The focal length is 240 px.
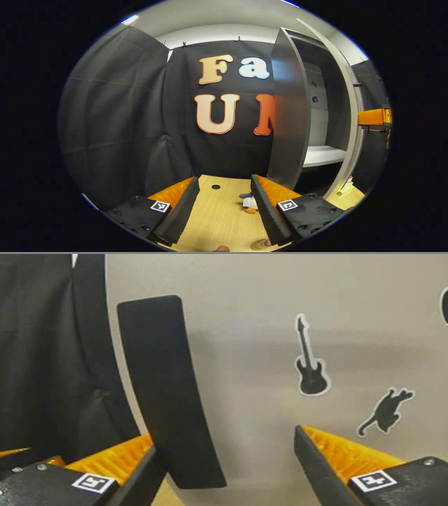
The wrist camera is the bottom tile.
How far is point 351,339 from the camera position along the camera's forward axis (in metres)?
0.132

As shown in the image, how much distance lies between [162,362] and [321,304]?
101 mm

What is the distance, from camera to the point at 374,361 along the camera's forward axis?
13.4cm

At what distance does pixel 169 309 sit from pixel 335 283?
10.3 cm

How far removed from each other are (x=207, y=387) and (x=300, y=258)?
0.111 metres

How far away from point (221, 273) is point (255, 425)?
0.365 feet

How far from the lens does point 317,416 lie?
0.146 meters

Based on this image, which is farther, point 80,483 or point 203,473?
point 203,473

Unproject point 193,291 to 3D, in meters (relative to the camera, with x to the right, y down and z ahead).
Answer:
(-0.020, -0.062, 0.136)

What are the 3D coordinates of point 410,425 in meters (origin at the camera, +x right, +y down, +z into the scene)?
(0.151, 0.050, 0.141)

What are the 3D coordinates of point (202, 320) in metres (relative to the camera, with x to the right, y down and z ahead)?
(-0.013, -0.041, 0.140)

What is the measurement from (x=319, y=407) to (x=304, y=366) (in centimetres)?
3.3

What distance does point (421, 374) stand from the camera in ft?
0.429

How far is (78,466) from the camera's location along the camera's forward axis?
0.089m

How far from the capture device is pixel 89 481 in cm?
7.3

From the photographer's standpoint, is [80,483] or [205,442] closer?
[80,483]

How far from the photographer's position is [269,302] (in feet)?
0.437

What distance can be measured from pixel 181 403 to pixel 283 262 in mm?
112

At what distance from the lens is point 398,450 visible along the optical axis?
146 millimetres

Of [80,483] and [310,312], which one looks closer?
[80,483]

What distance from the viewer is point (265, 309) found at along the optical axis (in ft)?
0.441
